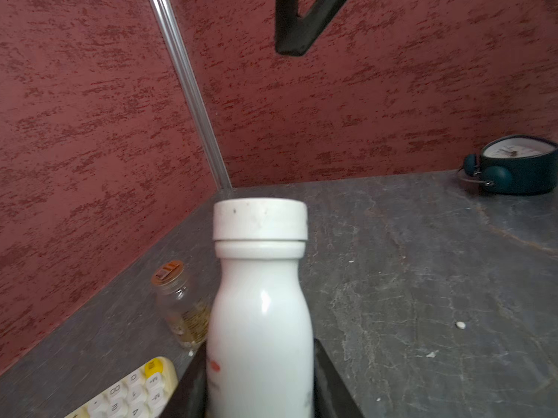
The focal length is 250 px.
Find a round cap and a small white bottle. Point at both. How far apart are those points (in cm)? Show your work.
Round cap: at (248, 218), depth: about 7.2 cm
Small white bottle: at (260, 337), depth: about 6.7 cm
Gap in the image plane: about 3.0 cm
Depth gap = 7.2 - 6.7 = 0.5 cm
Straight-line distance = sqrt(gap in the image plane^2 + depth gap^2) = sqrt(3.0^2 + 0.5^2) = 3.0 cm
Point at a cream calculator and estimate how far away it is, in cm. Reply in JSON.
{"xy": [124, 410], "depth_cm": 23.6}
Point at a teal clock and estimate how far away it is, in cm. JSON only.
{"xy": [515, 165], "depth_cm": 34.6}
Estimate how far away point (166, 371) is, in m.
0.26
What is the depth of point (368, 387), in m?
0.21
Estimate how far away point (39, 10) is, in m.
0.42
